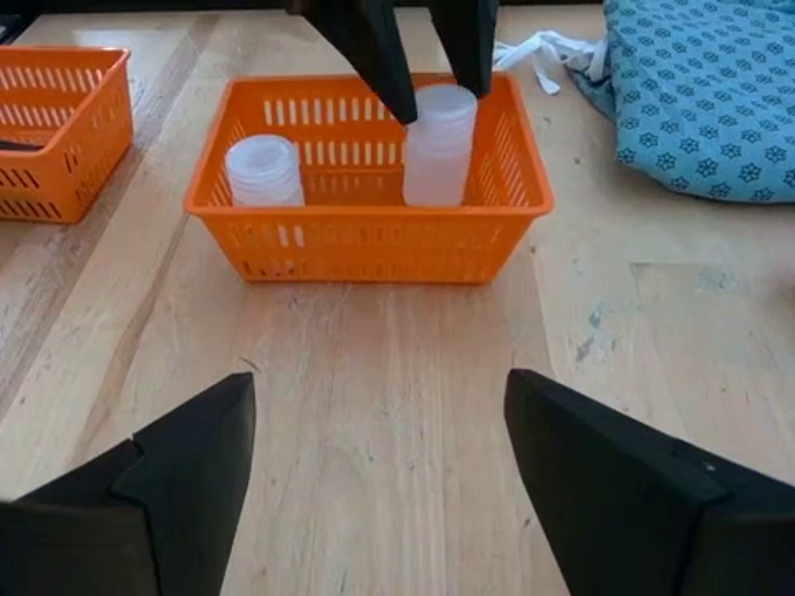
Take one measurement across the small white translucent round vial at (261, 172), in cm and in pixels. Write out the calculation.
True span ≈ 3.1 cm
Edges: (227, 178), (298, 167)
Span in pixels = √((298 − 227)² + (178 − 167)²) = 72 px
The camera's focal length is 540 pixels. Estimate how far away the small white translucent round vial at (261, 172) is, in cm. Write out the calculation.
Depth = focal length × true span ÷ span in pixels = 540 × 3.1 ÷ 72 = 23.2 cm
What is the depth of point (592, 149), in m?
0.322
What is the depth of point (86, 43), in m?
0.462
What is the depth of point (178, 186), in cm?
32.4
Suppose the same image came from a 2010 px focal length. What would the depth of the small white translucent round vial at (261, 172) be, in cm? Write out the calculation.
Depth = focal length × true span ÷ span in pixels = 2010 × 3.1 ÷ 72 = 86.5 cm
